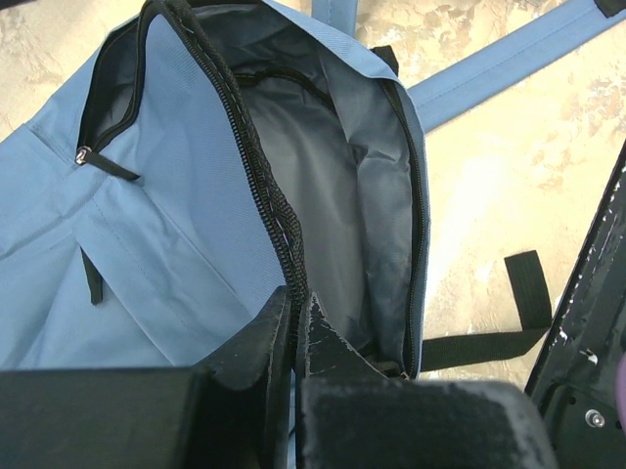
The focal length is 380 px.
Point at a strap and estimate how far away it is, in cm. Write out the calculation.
Position in the image: (524, 51)
Edges: (505, 36), (527, 75)
Apparent size = √((527 − 505)² + (75 − 36)²) = 45 px
Physical size ≈ 4.4 cm
Distance from the camera = focal length × physical size ÷ apparent size = 380 × 4.4 ÷ 45 = 37.2 cm
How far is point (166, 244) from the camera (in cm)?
29.8
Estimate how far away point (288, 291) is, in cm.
13.8
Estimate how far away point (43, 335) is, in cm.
30.0
